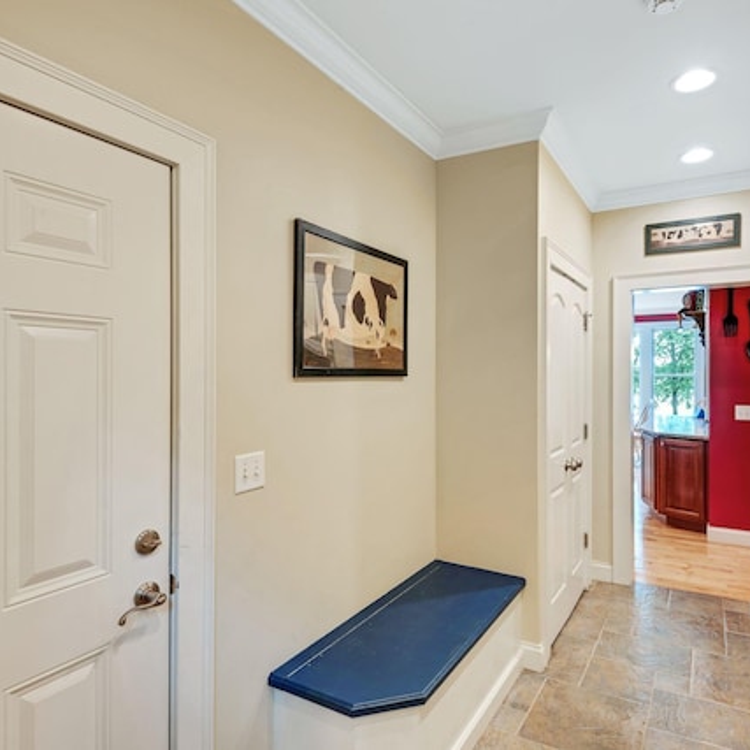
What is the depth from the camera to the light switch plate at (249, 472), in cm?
160.4
